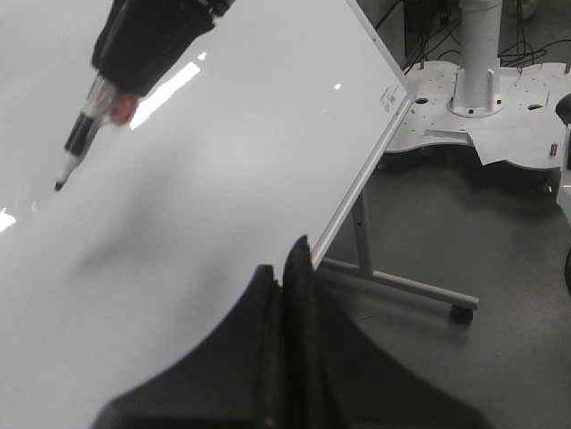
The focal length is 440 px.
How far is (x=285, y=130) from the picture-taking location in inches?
21.35

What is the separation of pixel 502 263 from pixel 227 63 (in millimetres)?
1239

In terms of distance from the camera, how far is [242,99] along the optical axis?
508mm

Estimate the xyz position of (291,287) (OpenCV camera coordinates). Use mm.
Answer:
(1, 18, 111)

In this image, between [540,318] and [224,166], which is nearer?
[224,166]

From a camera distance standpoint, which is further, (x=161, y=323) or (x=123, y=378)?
(x=161, y=323)

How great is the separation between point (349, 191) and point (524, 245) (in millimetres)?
1110

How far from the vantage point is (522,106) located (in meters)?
1.79

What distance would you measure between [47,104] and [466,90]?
1.78m

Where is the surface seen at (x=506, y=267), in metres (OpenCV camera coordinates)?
(0.699, 0.166, 1.415)

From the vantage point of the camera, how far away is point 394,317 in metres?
1.36

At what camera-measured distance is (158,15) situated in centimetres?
25.8

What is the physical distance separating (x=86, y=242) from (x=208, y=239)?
0.12 meters

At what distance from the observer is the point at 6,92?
0.36 meters

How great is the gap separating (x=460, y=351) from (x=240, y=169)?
3.343 ft

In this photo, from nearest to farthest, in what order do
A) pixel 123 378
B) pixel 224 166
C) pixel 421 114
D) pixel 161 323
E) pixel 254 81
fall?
pixel 123 378 < pixel 161 323 < pixel 224 166 < pixel 254 81 < pixel 421 114

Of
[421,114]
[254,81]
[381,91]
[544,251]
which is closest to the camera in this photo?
[254,81]

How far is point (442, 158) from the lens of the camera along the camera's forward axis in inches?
73.44

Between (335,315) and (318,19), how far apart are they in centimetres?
61.7

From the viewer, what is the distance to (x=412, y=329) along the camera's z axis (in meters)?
1.32

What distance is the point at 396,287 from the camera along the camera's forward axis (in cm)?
134.2

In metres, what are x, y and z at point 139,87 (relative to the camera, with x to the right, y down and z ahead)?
(-0.091, -0.078, 0.272)
